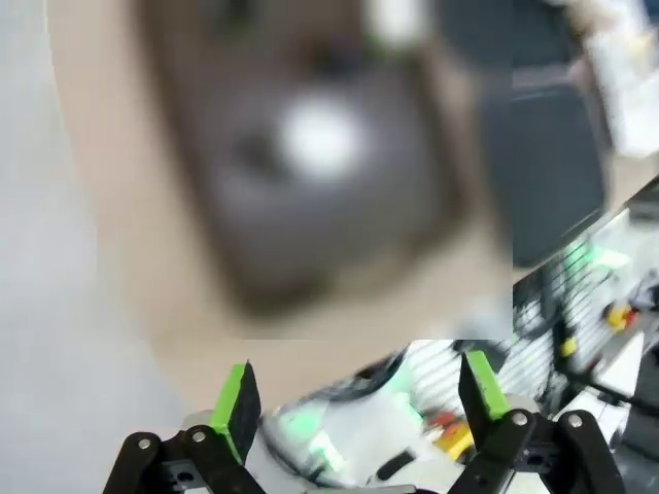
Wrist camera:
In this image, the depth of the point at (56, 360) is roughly 29.5 cm.
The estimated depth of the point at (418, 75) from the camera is 37.0 cm.
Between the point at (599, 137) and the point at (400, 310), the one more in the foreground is the point at (400, 310).
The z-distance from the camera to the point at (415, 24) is 35.6 cm.
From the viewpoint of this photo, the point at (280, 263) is 35.7 cm away.
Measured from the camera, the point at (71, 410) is 31.1 cm away.
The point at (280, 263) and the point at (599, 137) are 59.9 cm apart.
